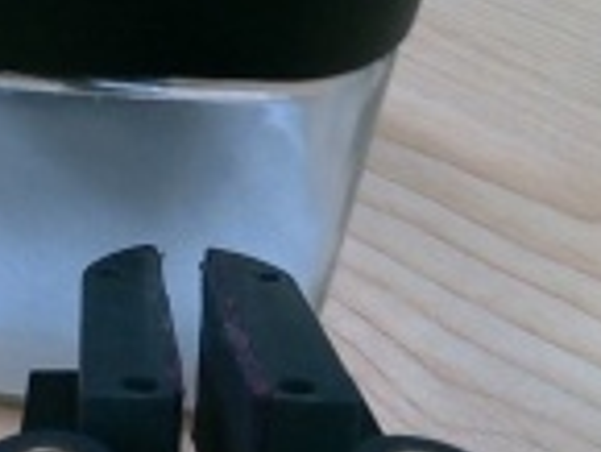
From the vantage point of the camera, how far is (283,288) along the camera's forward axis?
9.6 cm

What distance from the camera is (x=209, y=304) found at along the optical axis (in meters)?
0.095

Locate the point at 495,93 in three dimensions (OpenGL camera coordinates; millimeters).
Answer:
(42, 30, -221)

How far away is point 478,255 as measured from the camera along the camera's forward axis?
18.2 centimetres

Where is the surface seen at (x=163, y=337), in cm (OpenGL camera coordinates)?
(-1.3, -1.1, -8.4)

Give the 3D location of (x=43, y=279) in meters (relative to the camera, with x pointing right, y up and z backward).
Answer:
(-0.034, -0.007, -0.114)

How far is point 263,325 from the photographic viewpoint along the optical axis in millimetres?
87

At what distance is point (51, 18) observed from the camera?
0.092 meters

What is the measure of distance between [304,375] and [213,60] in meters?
0.037

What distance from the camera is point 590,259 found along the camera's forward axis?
0.186 meters

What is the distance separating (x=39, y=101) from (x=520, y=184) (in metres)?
0.122

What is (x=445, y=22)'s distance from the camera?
240mm

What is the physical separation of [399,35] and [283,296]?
0.107 feet

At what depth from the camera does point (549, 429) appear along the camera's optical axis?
0.155 m

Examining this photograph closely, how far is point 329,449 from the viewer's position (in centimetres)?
7.5

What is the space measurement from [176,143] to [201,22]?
0.018m
